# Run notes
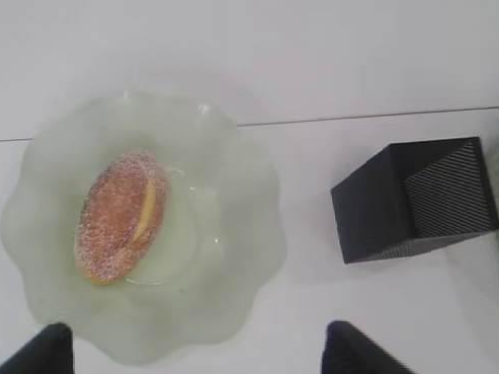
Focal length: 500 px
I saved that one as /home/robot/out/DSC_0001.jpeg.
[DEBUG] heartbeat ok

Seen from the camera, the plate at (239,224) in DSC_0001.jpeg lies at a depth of 42.5 centimetres.
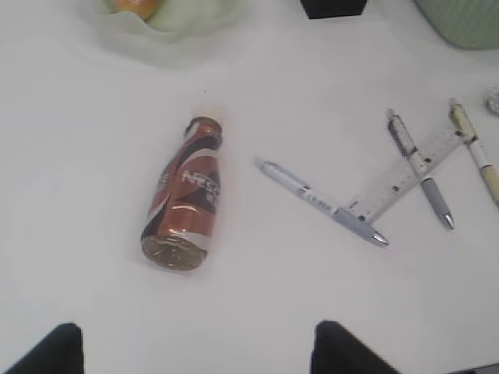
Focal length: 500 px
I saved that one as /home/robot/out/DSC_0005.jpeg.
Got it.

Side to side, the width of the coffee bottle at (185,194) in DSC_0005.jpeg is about 5.5 centimetres.
